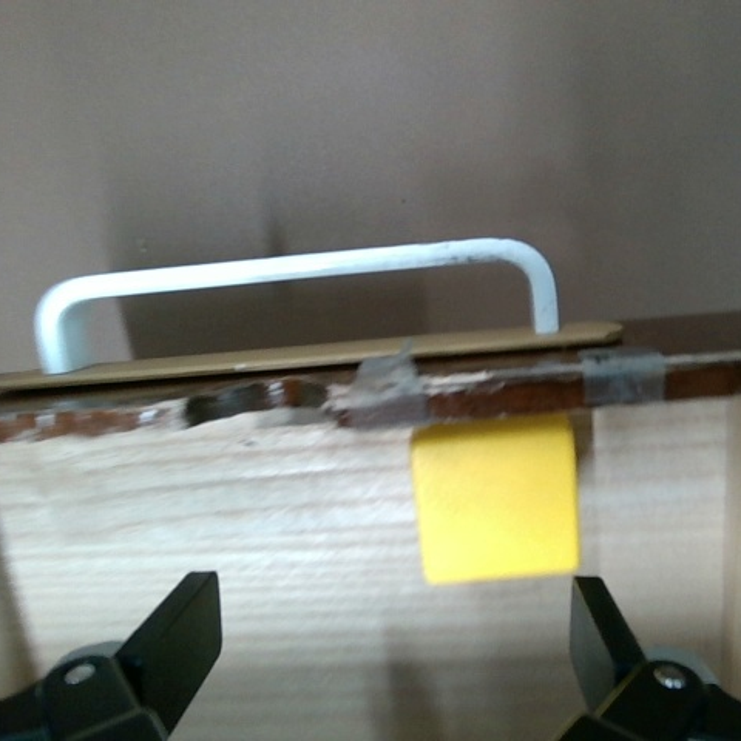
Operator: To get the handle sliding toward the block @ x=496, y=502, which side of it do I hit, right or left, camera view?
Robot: Left.
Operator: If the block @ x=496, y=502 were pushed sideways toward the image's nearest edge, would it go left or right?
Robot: Right.
